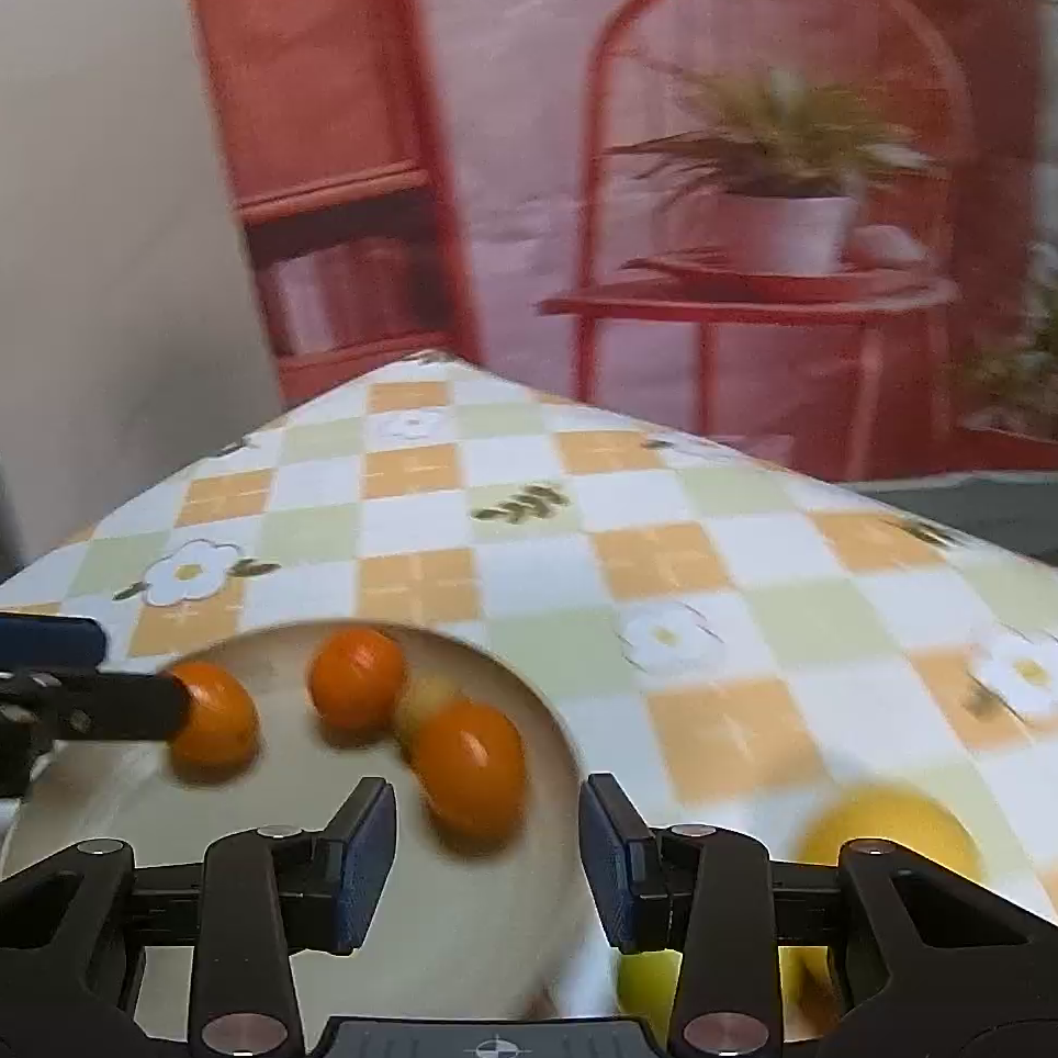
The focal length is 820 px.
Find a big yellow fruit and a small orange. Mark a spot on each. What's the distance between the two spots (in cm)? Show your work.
Big yellow fruit: at (893, 813), depth: about 18.3 cm
Small orange: at (357, 670), depth: about 28.3 cm
Offset across the image: about 15.0 cm
Depth offset = 28.3 - 18.3 = 10.0 cm
Distance = sqrt(offset across the image^2 + depth offset^2) = sqrt(15.0^2 + 10.0^2) = 18.0 cm
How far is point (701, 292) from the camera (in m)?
0.76
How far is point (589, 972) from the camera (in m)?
0.21
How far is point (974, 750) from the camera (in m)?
0.26
